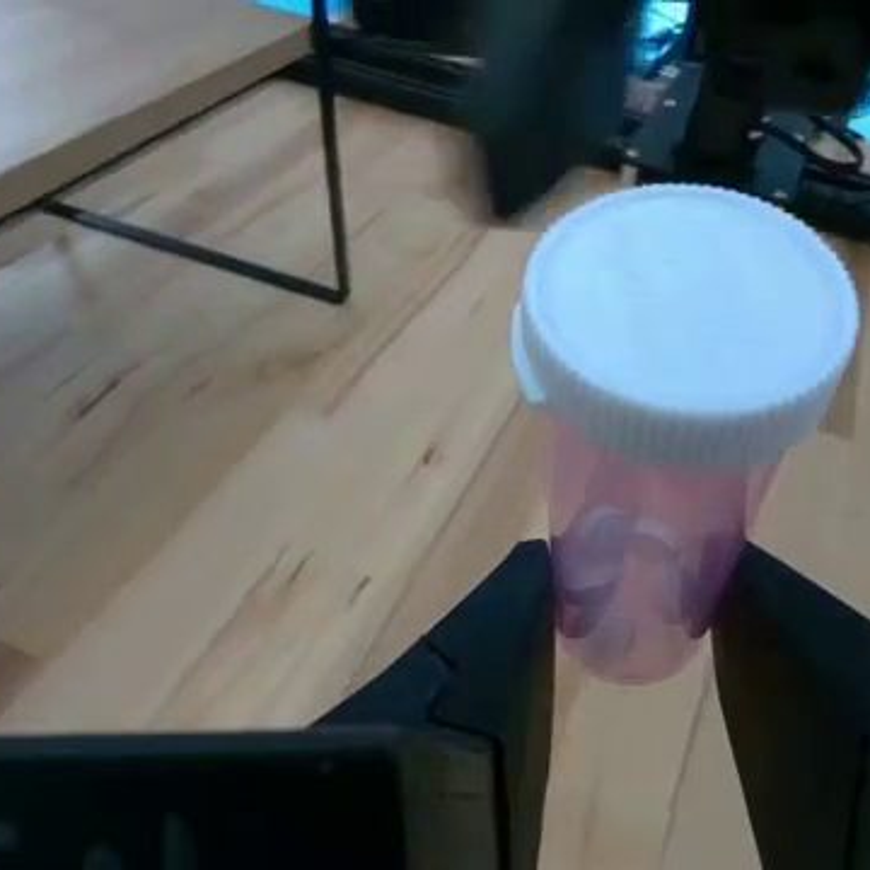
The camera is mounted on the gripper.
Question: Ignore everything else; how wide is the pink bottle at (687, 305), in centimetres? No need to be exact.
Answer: ~3 cm

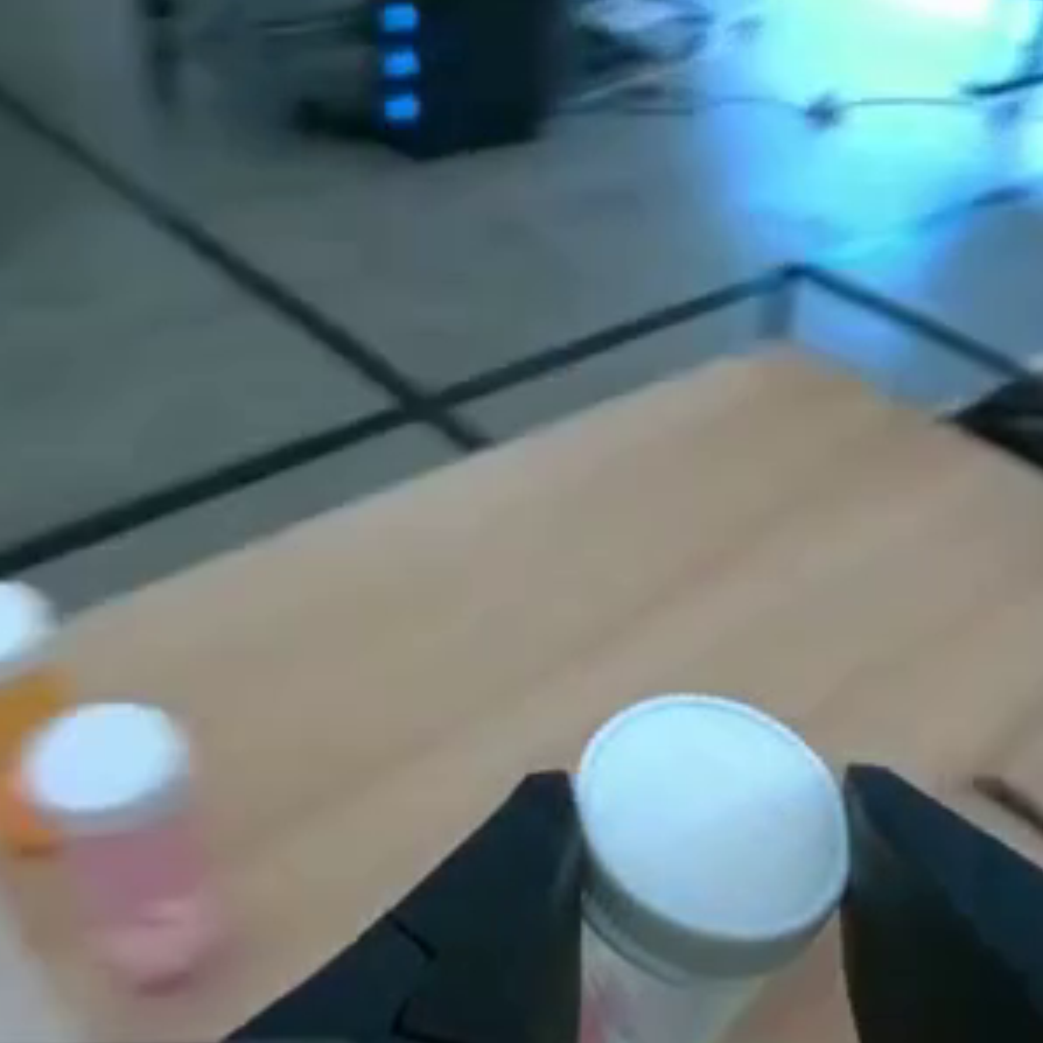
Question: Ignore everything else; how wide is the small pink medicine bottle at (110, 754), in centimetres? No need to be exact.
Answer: ~3 cm

